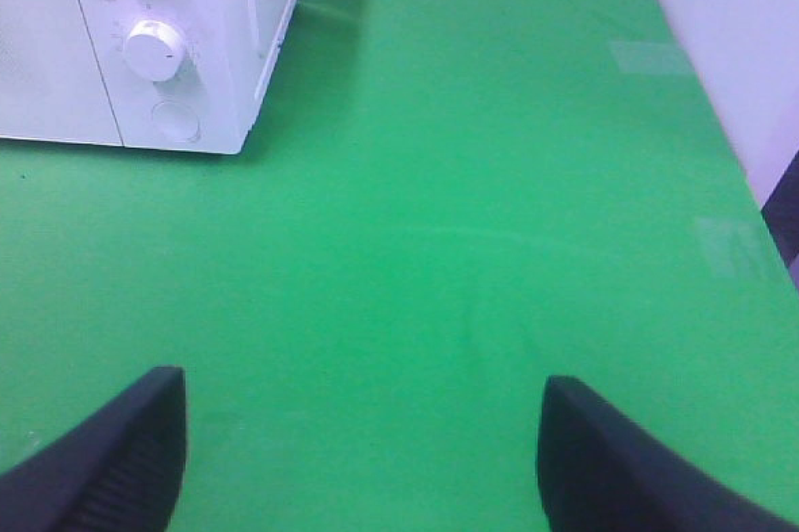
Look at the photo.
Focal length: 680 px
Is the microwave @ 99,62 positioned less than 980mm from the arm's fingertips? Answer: yes
